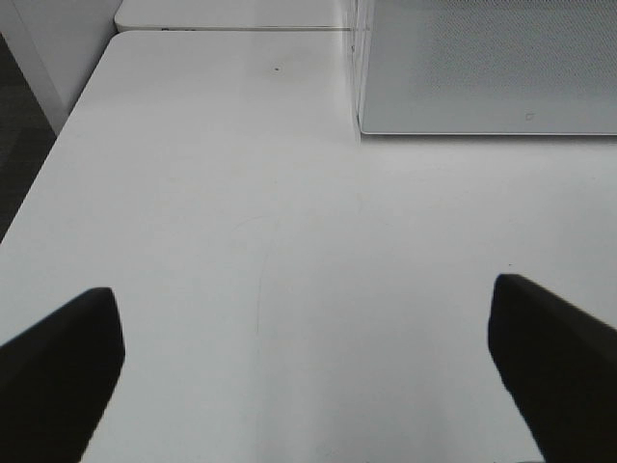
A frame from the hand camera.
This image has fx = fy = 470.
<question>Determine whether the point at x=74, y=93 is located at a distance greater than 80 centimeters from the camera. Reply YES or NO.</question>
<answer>NO</answer>
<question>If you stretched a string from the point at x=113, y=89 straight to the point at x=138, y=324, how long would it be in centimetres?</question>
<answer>34.6</answer>
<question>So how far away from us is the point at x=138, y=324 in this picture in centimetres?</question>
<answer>39.5</answer>
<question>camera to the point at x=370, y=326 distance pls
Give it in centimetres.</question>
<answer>39.1</answer>
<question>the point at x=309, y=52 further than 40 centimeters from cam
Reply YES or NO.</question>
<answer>YES</answer>
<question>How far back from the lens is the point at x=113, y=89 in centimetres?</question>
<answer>61.0</answer>
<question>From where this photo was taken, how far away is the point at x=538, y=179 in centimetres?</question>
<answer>49.4</answer>
